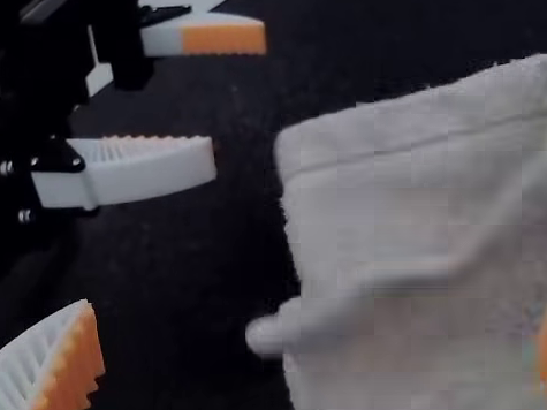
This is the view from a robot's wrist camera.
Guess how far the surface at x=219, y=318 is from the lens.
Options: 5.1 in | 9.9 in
9.9 in
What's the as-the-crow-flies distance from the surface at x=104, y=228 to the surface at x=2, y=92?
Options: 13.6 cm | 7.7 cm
13.6 cm
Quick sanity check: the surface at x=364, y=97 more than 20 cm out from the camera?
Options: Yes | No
Yes
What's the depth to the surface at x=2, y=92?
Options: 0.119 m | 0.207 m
0.207 m
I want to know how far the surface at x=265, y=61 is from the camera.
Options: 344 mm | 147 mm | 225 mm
344 mm
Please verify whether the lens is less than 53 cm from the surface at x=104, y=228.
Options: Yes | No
Yes
